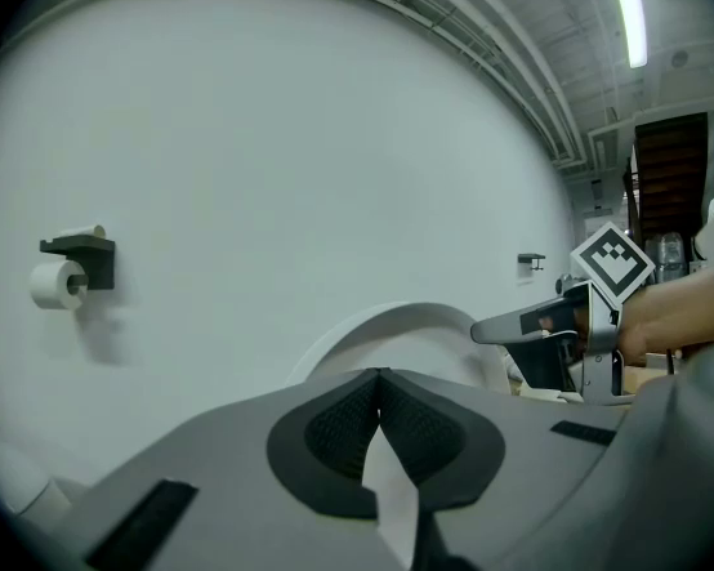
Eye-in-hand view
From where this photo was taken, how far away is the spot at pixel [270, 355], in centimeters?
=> 40.0 cm
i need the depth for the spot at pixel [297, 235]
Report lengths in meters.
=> 0.415 m
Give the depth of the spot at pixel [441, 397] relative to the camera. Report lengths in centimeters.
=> 6.9 cm
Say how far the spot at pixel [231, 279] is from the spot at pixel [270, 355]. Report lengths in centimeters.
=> 17.9 cm
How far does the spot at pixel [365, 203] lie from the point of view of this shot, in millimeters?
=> 480 mm
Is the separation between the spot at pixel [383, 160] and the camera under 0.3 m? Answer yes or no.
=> No
